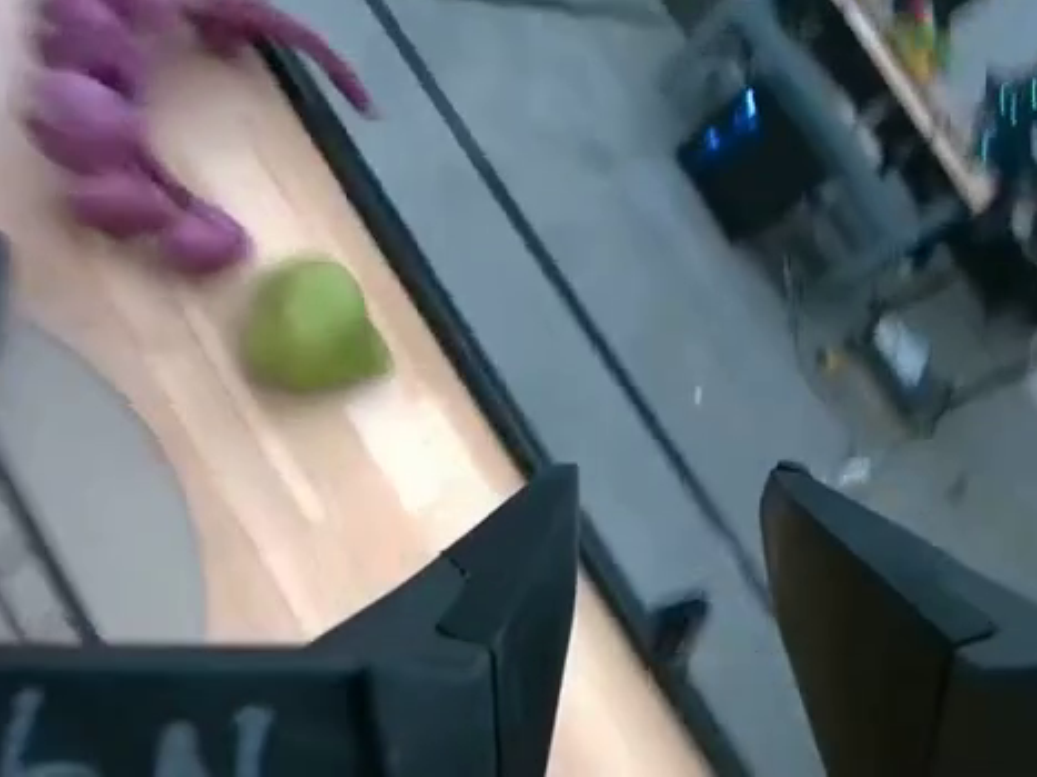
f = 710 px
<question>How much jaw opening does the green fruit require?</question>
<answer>7.3 cm.</answer>
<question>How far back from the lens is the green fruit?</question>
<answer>41.4 cm.</answer>
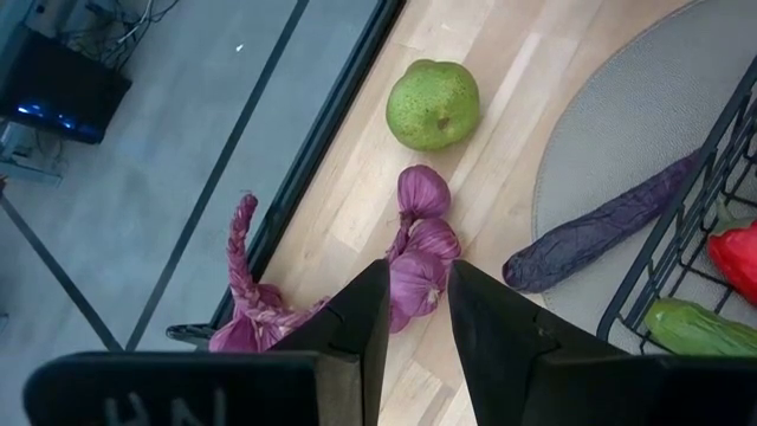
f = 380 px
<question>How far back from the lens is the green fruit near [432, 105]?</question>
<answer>31.1 cm.</answer>
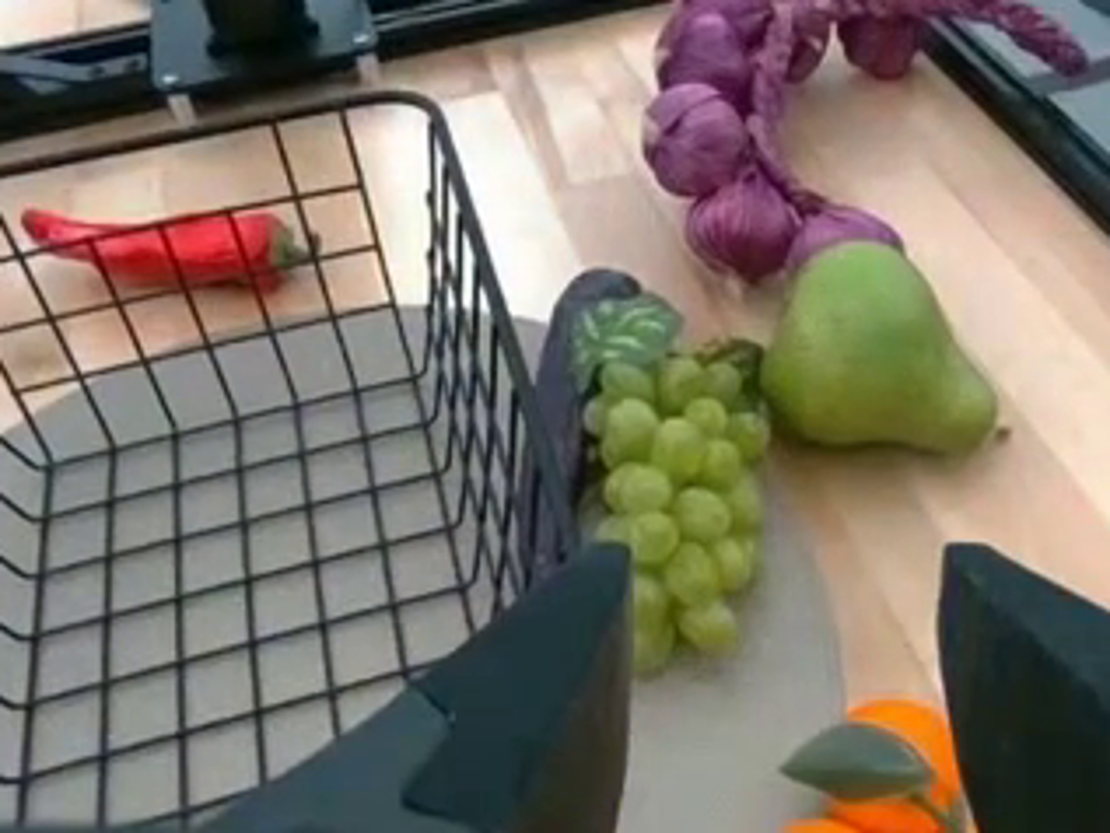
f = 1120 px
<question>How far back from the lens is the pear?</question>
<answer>41.8 cm.</answer>
